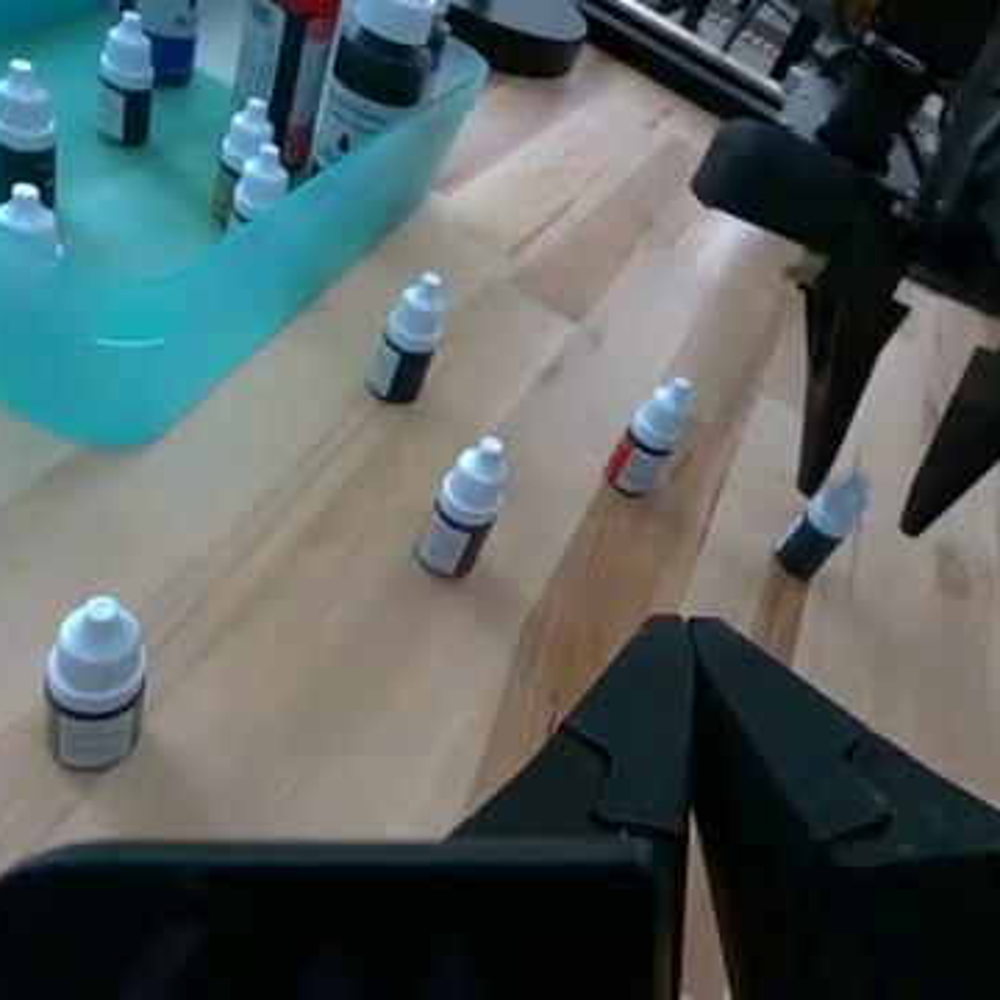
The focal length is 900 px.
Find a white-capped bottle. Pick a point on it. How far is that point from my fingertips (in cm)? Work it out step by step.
Where the fingertips would meet: pixel (699, 667), depth ≈ 11.0 cm
White-capped bottle: pixel (415, 323), depth ≈ 30.5 cm
Forward = object depth - fingertip depth = 30.5 - 11.0 = 19.5 cm
Right of the fingertips ≈ -7.8 cm
Down from the fingertips ≈ -8.2 cm
Straight-line distance = √(forward² + right² + down²) = √(19.5² + (-7.8)² + (-8.2)²) = 22.5 cm
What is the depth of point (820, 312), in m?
0.29
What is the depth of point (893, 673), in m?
0.34
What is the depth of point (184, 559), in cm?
24.7
